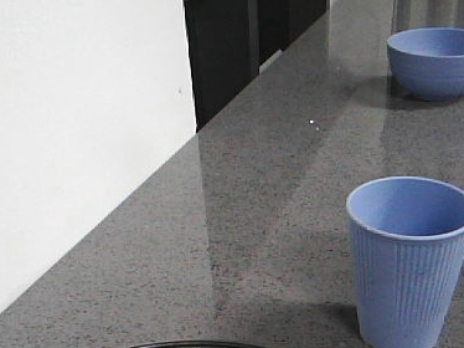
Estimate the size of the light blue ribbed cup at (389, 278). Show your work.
True size ~ 12.2 cm
Endpoints: (369, 343), (422, 178)
Size in the image = sqrt((422 - 369)**2 + (343 - 178)**2) = 173 px
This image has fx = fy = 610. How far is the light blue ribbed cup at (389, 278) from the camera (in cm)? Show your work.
Distance = focal length * true size / size in the image = 610 * 12.2 / 173 = 43.0 cm
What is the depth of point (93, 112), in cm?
56.9
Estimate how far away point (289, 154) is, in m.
0.730
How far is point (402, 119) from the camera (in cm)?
81.6
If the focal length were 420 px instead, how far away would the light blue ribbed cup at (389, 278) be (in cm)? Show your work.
Distance = focal length * true size / size in the image = 420 * 12.2 / 173 = 29.6 cm
